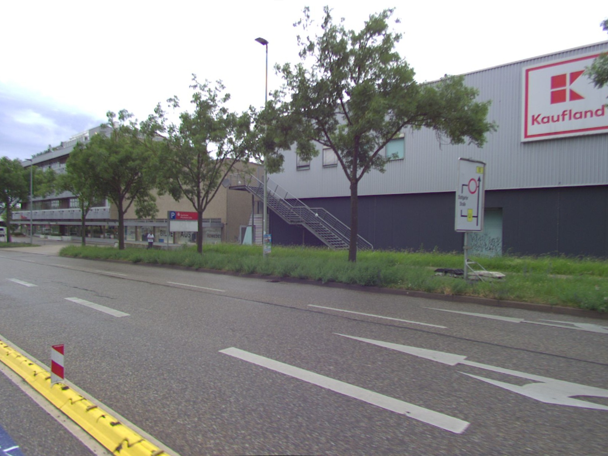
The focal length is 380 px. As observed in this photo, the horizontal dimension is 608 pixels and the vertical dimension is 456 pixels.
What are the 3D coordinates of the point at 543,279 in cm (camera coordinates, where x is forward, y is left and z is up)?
(992, -600, -125)

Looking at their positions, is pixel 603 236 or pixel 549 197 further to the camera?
pixel 549 197

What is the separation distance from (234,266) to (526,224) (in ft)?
54.3

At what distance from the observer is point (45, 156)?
73.5 metres

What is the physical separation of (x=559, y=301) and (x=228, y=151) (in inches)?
683

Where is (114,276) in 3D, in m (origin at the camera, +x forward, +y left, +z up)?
(12.93, 6.66, -1.66)

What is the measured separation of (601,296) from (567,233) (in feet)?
49.6

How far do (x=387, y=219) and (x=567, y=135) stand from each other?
10.8 m

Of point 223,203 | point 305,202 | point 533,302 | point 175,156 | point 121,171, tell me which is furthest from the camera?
point 223,203

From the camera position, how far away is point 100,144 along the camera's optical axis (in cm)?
2443

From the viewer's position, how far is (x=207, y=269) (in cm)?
1606

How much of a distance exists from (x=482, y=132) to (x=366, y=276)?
5518 millimetres

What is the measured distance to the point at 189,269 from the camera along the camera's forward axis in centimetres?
1684

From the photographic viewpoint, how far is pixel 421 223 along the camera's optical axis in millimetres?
25310

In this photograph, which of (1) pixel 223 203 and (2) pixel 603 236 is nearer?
(2) pixel 603 236

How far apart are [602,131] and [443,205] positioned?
8339 mm

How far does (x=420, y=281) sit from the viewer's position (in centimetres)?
1050

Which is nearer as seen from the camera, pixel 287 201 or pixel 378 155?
pixel 378 155

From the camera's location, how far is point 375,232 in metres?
27.4

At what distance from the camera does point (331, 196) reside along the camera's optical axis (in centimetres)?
2970

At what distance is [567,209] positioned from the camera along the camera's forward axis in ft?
67.7

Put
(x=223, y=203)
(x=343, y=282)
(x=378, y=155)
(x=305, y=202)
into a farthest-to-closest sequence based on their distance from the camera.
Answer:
(x=223, y=203) > (x=305, y=202) > (x=378, y=155) > (x=343, y=282)

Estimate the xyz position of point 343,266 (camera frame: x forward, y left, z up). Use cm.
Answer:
(1253, -127, -124)
